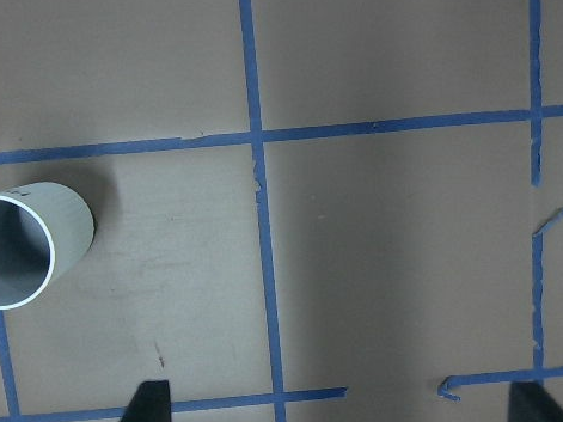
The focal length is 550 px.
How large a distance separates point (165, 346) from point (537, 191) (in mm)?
354

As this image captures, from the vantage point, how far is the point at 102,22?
0.448 metres

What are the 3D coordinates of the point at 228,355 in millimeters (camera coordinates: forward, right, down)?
(501, -47, 129)

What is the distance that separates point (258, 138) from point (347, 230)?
11.0 centimetres

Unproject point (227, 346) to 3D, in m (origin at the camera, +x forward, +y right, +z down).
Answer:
(0.500, -0.048, 0.121)

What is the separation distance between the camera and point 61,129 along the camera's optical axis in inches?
18.26

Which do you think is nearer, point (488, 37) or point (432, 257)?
point (488, 37)

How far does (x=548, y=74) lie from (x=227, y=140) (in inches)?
10.84

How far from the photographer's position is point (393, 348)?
502 mm

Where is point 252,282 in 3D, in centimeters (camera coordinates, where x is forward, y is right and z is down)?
(48.9, -2.5, 6.3)

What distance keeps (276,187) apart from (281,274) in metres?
0.077

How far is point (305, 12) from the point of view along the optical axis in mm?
448

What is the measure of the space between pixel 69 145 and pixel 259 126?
16.0cm

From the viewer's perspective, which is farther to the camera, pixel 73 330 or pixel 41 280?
pixel 73 330

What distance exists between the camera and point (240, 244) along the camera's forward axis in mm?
483

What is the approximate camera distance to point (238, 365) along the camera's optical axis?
50.3 centimetres

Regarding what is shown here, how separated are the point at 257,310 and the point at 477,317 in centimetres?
19.8

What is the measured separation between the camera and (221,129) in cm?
46.5

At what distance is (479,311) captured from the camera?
0.497 metres

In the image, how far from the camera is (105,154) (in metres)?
0.468

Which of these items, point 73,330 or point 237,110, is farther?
point 73,330
